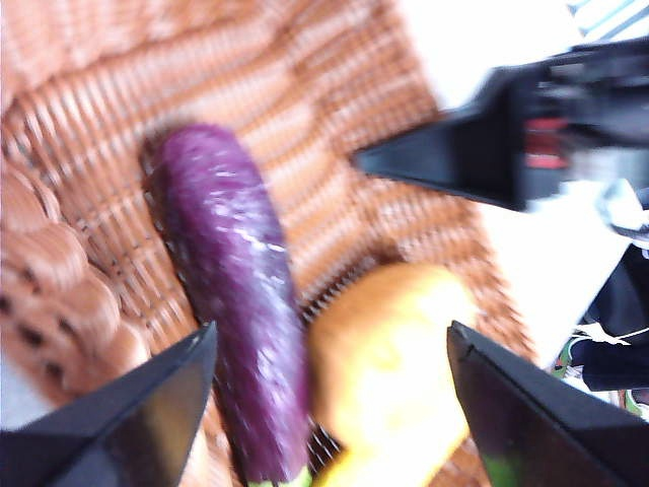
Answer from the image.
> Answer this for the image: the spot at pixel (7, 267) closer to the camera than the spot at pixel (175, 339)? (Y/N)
Y
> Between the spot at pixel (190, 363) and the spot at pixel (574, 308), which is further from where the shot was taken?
spot at pixel (574, 308)
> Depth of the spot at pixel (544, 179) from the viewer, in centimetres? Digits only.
21.3
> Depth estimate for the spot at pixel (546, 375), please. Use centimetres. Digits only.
8.1
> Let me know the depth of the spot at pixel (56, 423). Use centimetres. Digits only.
6.6
